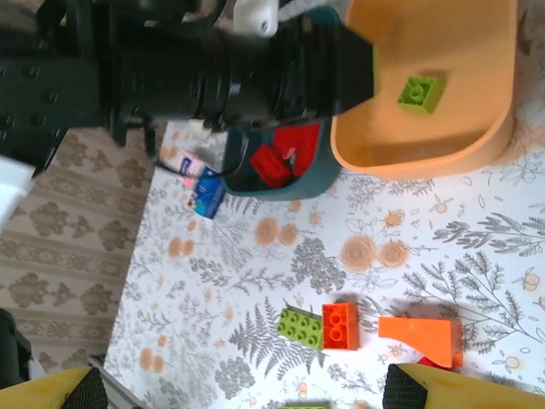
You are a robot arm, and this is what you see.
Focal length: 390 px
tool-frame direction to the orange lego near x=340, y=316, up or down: down
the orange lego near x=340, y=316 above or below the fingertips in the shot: above
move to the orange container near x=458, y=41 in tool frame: 0.23 m right, 0.09 m up, 0.38 m forward
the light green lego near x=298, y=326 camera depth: 0.45 m
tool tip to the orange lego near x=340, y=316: 0.33 m
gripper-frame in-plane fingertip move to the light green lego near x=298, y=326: 0.07 m right, 0.21 m down
